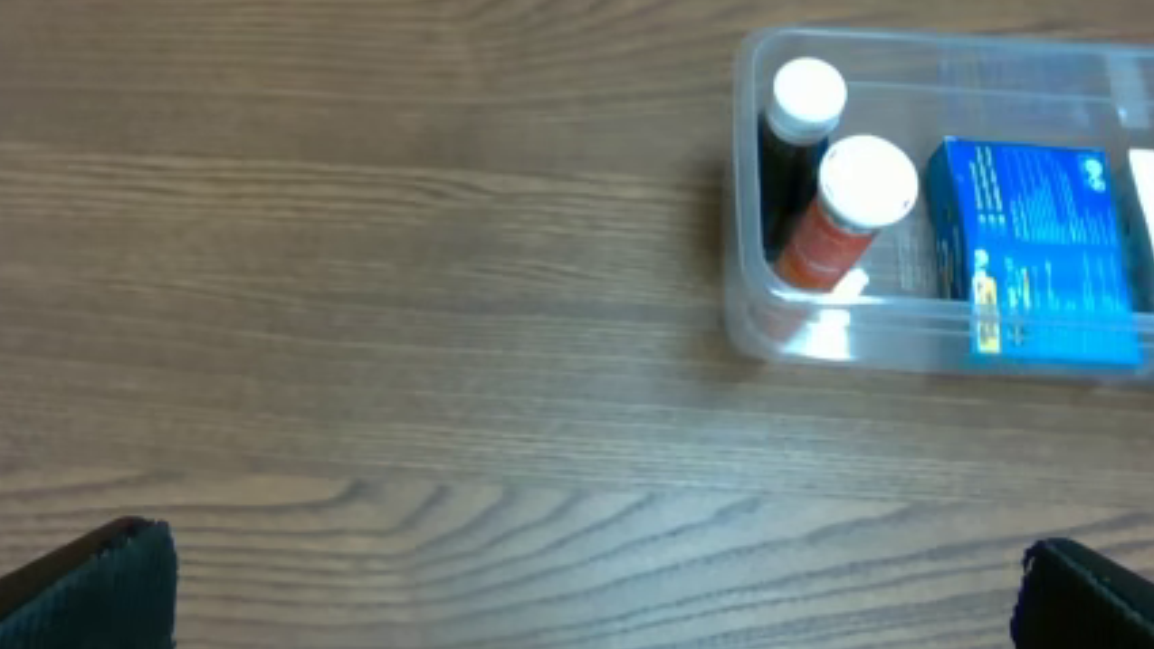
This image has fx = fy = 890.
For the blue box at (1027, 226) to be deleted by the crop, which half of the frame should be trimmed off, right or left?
right
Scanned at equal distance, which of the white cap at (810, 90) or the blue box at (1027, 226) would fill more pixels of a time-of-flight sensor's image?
the blue box
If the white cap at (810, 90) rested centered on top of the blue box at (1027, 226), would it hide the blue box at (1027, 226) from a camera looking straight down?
no
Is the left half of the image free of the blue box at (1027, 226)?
yes
